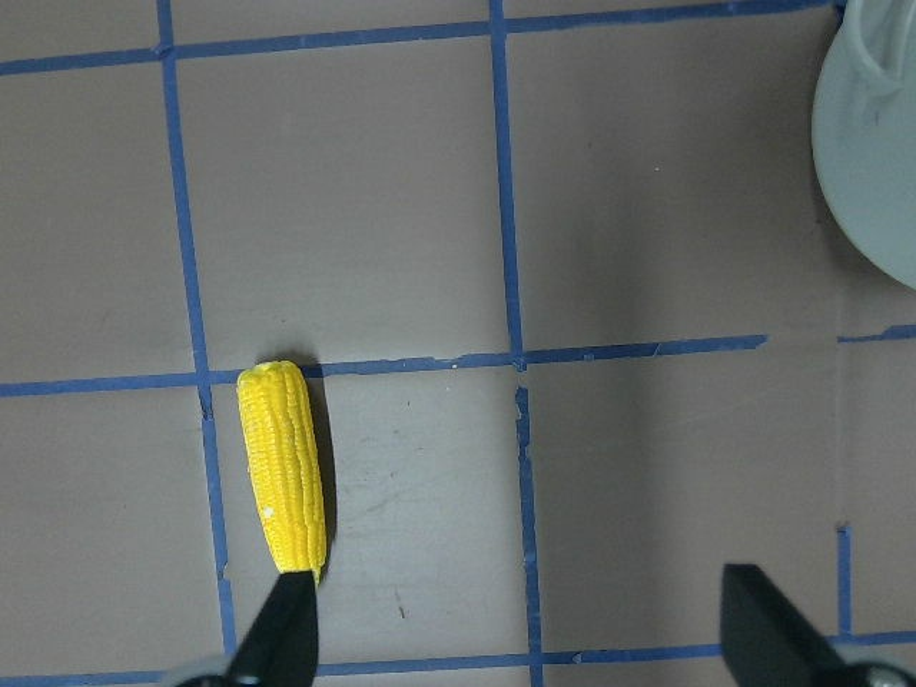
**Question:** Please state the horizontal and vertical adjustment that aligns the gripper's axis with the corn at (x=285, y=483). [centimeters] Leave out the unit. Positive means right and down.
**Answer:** [-14.2, 7.6]

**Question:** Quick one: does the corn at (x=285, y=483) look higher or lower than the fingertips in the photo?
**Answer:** higher

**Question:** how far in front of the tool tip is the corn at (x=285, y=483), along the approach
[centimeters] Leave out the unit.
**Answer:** 30.9

